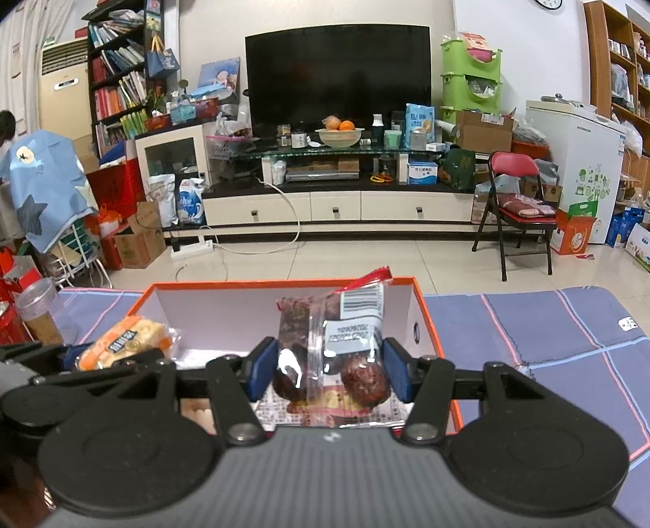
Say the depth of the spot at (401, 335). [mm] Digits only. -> 323
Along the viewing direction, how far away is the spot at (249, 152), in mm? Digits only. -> 1466
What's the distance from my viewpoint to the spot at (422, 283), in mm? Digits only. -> 1193
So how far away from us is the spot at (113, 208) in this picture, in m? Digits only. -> 1.490
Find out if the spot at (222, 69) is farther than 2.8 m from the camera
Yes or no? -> No
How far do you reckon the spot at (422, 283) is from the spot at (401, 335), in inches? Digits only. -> 36.0
